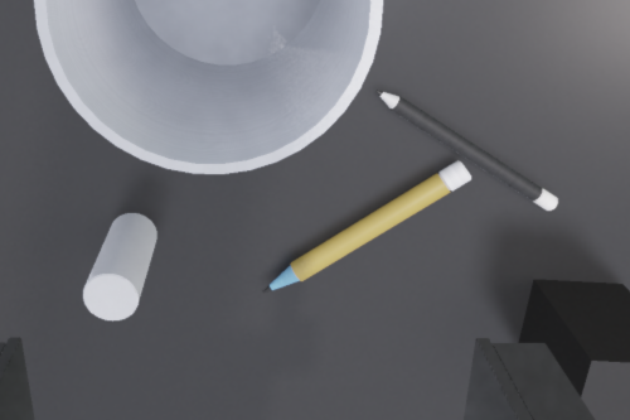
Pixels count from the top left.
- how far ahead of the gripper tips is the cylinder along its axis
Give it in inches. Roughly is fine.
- 6 inches
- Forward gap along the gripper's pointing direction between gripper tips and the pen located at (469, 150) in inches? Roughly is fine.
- 7 inches
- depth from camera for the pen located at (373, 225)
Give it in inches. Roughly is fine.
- 12 inches
